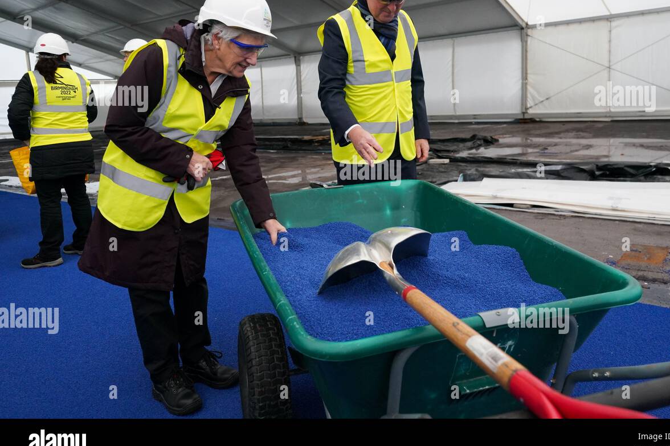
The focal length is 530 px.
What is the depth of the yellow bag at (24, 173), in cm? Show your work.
Endpoints: (21, 146), (28, 194)
Physical span ≈ 32.7 cm
Span in the image = sqrt((28 - 21)^2 + (194 - 146)^2) = 49 px
Depth = focal length * physical span / span in the image = 530 * 32.7 / 49 = 353.7 cm
